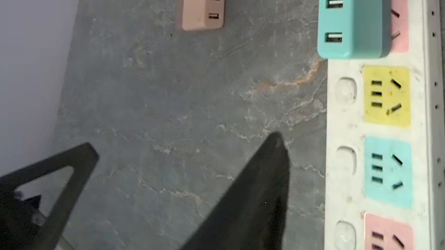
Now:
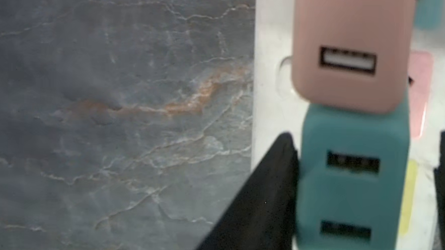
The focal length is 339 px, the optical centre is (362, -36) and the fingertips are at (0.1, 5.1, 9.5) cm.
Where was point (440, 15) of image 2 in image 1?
out of view
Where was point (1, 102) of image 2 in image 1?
[228, 88]
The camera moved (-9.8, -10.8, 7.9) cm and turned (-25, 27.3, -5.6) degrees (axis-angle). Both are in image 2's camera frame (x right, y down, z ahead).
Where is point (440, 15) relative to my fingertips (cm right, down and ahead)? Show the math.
In image 1: out of view, so can't triangulate
Depth by eye ~ 10.9 cm
Right of the camera = (x - centre x) * depth / focal length = (440 - 362) * 10.9 / 339 = 2.5 cm
Down from the camera = (y - centre y) * depth / focal length = (15 - (-36)) * 10.9 / 339 = 1.6 cm
From the fingertips = (right, down, depth) - fingertips = (2.5, 1.6, 10.9) - (0.1, 5.1, 9.5) = (2.4, -3.5, 1.4) cm
Would closing now pinch that exact spot? no
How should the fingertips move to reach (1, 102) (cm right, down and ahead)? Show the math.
In image 1: (228, 88)
Lens distortion: small
Corrected for the turn = (228, 88) rotated by (25, -27.3, 5.6) degrees = (-16, -78)
Parallax in y = -78 - 102 = -180 px
Pixels from centre = -78 - (-36) = -42 px
Depth = (focal length * move down - pixels from centre * move ahead) / parallax = (339 * (-10.8) - (-42) * 7.9) / (-180) = (-3661.2 - (-331.8)) / (-180) = -3329.4 / (-180) = 18.5 cm
Right of the camera ~ -19.8 cm
Down from the camera ~ 7.1 cm
From the fingertips = (right, down, depth) - fingertips = (-19.8, 7.1, 18.5) - (0.1, 5.1, 9.5) = (-19.9, 2.0, 9.0) cm
Would closing now pinch that exact spot? no
